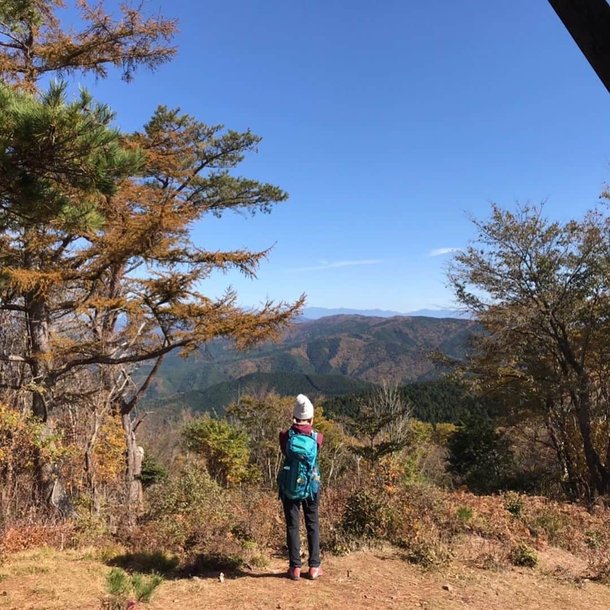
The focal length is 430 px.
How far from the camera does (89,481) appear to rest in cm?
891

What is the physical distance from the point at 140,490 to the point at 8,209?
39.9 feet

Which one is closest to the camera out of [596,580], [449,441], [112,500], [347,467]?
[596,580]

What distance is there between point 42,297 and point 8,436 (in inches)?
106

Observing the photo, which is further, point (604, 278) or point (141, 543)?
point (604, 278)

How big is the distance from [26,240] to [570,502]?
36.4ft

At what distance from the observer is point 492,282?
11094mm

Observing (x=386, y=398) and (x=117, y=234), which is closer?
(x=117, y=234)

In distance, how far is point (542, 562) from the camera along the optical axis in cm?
441

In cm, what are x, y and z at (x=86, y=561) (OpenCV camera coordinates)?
(-216, 253, 430)

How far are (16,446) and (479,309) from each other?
33.9 ft

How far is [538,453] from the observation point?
54.0 ft

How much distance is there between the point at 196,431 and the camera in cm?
1956

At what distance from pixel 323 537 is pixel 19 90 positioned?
5177 mm

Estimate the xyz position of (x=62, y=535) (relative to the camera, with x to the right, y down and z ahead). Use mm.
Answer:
(-2873, 2726, 5148)

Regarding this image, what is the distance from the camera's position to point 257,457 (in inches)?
893

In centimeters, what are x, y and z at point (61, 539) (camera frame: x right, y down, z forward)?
(-286, 275, 510)

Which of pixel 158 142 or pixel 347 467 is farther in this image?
pixel 347 467

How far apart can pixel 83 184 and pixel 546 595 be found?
529 cm

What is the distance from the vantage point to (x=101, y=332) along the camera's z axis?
30.6 ft

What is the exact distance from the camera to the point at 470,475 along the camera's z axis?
16516 millimetres

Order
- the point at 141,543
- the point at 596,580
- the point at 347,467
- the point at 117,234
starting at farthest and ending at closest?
the point at 347,467
the point at 117,234
the point at 141,543
the point at 596,580

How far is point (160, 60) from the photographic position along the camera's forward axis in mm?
7895
